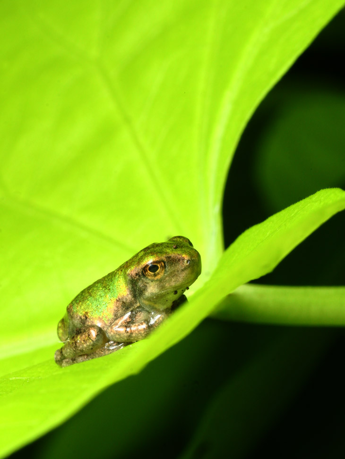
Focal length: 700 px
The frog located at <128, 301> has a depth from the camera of 68 mm.
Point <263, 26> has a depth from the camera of 66 mm.
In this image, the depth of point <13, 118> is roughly 72 mm.
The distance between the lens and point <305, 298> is 56 mm.
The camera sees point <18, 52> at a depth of 71 mm.
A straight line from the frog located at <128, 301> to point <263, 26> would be 29 mm long.
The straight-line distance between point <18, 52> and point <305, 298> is 39 mm.
